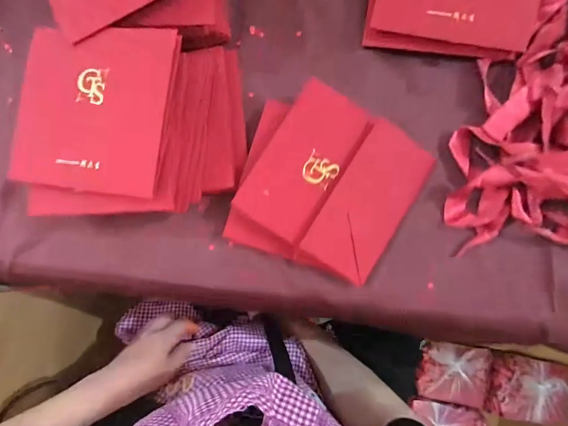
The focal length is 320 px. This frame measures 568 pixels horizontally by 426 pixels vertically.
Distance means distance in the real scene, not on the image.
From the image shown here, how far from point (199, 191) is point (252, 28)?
179mm

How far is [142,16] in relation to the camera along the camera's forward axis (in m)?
0.291

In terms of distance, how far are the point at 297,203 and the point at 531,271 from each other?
0.216 meters

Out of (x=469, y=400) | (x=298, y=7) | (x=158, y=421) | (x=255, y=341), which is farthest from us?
(x=469, y=400)

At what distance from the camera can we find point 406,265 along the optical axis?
0.299 m

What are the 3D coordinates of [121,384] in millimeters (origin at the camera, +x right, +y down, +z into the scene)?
(-192, 204, 365)

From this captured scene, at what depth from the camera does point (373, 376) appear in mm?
414

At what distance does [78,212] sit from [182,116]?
131 mm

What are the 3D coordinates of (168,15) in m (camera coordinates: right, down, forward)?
(-0.102, -0.172, 0.294)

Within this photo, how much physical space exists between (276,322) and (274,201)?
32.3cm

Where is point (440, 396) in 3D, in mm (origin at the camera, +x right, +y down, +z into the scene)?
(377, 444, 750)

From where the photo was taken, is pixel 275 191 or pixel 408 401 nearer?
pixel 275 191

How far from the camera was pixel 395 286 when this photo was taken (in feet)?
0.970

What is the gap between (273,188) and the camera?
0.291 m

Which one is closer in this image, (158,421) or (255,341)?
(158,421)

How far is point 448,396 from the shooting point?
0.747 meters

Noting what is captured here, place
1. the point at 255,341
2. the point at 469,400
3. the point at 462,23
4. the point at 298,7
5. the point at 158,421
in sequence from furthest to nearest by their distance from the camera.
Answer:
the point at 469,400 → the point at 255,341 → the point at 298,7 → the point at 462,23 → the point at 158,421

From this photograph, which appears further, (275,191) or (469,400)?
(469,400)

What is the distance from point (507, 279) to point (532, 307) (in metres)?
0.029

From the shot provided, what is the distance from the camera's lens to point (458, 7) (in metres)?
0.308

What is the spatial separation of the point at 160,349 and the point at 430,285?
1.098ft

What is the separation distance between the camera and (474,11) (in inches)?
12.00

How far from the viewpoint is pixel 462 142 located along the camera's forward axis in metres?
0.305
